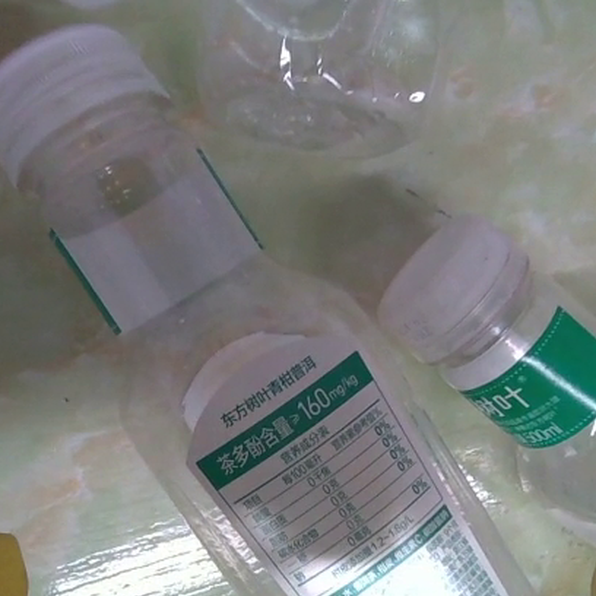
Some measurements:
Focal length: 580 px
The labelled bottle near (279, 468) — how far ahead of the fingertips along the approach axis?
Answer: 0.021 meters
